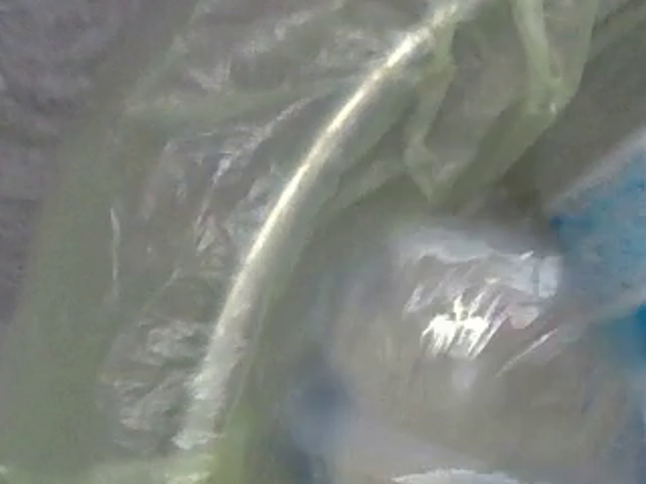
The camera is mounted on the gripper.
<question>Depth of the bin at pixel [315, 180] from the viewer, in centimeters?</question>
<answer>10.7</answer>
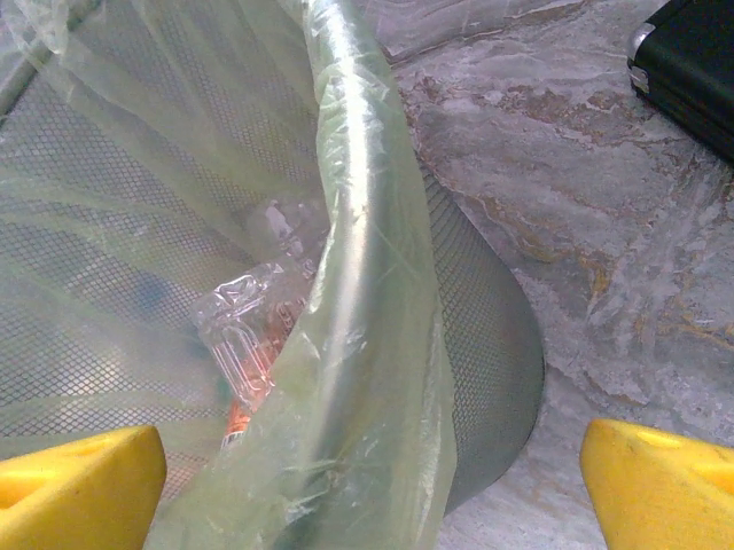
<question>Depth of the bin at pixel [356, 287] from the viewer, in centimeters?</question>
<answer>7.3</answer>
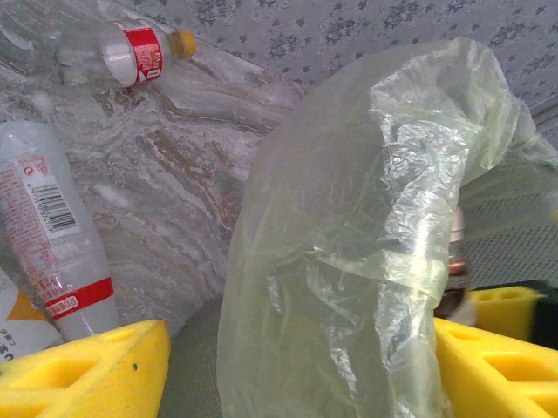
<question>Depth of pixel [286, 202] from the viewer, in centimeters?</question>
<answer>9.6</answer>
